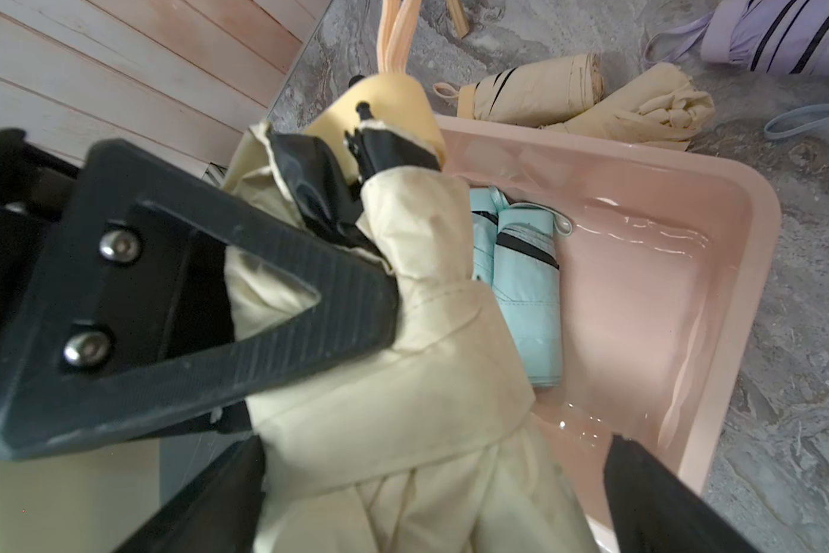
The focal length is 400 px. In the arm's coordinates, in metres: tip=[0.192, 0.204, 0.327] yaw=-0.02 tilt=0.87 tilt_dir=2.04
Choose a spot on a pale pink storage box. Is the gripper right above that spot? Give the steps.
Pale pink storage box: at (756, 204)
Where the gripper would land: (440, 462)
Offset right in the image ≈ 0.102 m
Offset up in the image ≈ 0.100 m
Image right, in the arm's axes = (cos(yaw), sin(yaw)) = (cos(-0.02), sin(-0.02)) = (1.000, -0.020)
Image up, in the arm's axes = (-sin(yaw), cos(yaw)) = (0.020, 1.000)
Move = offset right × image right + offset up × image up = 0.102 × (1.000, -0.020) + 0.100 × (0.020, 1.000) = (0.104, 0.098) m
Target = tip + move = (0.192, 0.204) + (0.104, 0.098) = (0.296, 0.302) m
Length of the move = √(0.104² + 0.098²) = 0.143 m
Lined up (within 0.02 m)? 0.143 ≥ 0.02, so no
